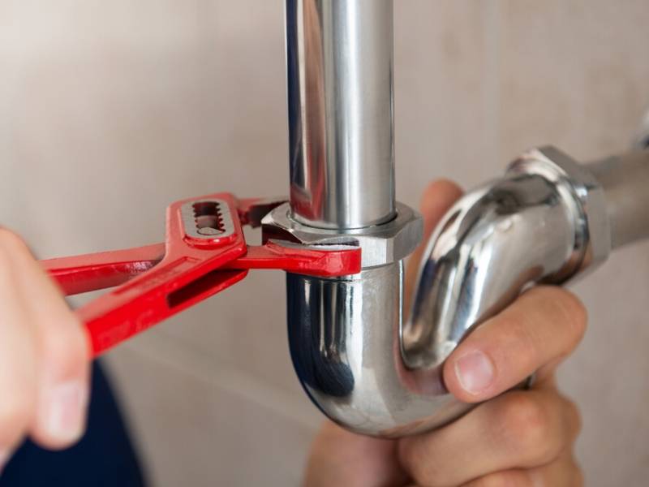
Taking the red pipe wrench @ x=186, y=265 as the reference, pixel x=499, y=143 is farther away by 0.243 m.
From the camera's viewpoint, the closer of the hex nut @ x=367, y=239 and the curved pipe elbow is the hex nut.
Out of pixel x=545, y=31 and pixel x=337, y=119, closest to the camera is pixel x=337, y=119.
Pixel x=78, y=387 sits 0.308 m from the camera.
